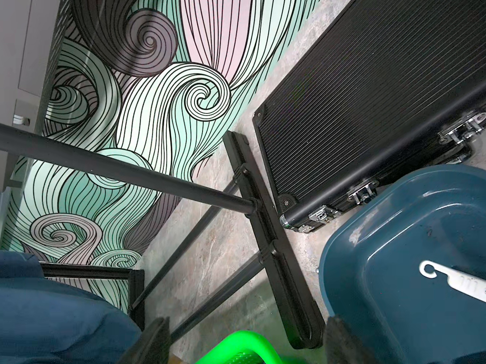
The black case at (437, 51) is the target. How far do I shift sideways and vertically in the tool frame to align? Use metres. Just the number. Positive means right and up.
+0.173, +0.094

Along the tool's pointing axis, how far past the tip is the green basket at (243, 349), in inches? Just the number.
4.5

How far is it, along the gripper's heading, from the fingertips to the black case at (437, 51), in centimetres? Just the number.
18.7

